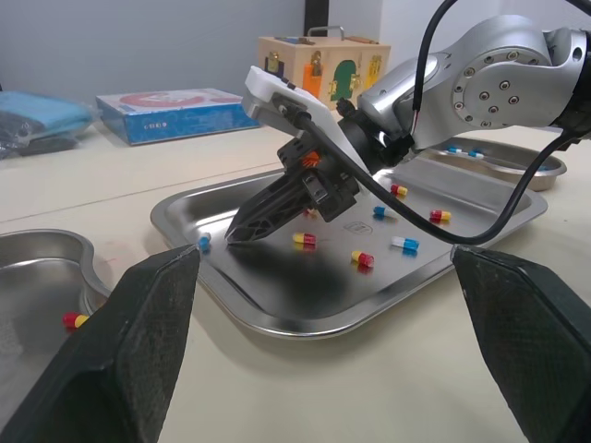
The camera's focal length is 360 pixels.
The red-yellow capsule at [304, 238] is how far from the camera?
~288 millimeters
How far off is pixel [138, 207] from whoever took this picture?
~345 millimeters
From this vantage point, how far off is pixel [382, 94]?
~254 millimeters
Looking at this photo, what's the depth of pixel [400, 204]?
~200 millimeters
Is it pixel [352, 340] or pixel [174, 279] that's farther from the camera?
pixel [352, 340]
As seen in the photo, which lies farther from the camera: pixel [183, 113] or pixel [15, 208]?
pixel [183, 113]
